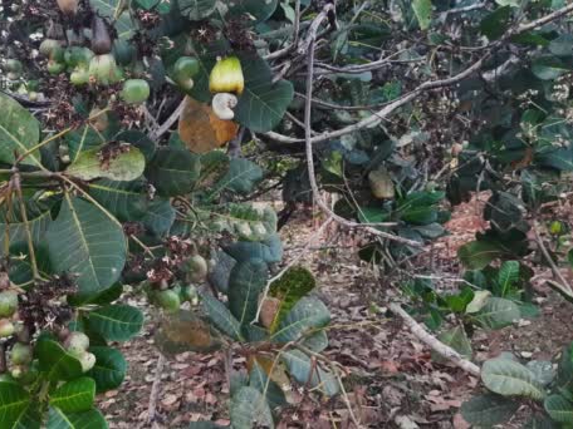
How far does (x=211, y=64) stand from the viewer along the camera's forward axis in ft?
2.89

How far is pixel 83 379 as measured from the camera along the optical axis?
61cm

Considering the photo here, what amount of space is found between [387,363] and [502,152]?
111 centimetres

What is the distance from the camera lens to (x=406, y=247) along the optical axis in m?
1.67

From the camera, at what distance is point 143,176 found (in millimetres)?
813

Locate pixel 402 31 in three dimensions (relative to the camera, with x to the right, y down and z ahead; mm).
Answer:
(342, -542, 1684)

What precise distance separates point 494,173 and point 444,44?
46 centimetres

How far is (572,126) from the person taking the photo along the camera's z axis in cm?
184

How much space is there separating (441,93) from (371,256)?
0.64 meters

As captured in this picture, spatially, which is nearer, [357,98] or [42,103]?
[42,103]

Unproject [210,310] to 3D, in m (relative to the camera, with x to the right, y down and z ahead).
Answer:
(-0.14, 0.17, 0.99)

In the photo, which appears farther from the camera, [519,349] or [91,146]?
[519,349]

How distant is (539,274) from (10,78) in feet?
9.95

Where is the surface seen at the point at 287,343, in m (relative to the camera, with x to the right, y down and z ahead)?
(0.00, 0.23, 0.98)

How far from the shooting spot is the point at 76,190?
2.38 feet

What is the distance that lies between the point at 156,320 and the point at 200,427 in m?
0.24

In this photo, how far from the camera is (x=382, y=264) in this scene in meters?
1.78

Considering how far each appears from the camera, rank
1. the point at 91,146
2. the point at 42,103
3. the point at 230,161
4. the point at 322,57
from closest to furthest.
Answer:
1. the point at 91,146
2. the point at 230,161
3. the point at 42,103
4. the point at 322,57

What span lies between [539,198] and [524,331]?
1.41 metres

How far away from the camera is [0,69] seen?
1.62 meters

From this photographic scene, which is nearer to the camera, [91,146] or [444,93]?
[91,146]

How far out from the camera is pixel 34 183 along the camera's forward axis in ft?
2.28

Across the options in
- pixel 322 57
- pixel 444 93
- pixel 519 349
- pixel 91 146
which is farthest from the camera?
pixel 519 349
